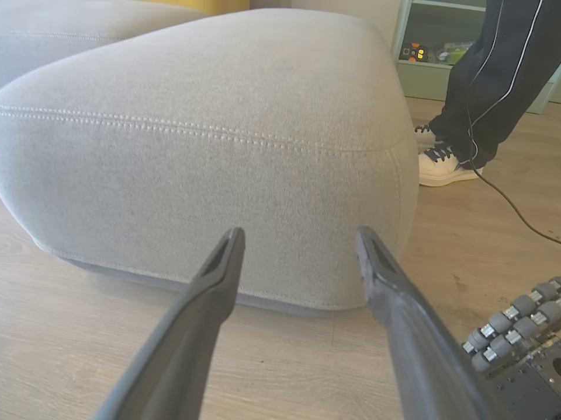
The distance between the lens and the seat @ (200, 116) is 30.4 centimeters.
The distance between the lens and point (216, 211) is 32.6 centimeters.
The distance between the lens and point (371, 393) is 41.5 centimeters.
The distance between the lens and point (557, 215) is 73.7 centimeters.
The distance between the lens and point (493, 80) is 63.7 centimeters.
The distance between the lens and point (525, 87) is 59.5 centimeters.
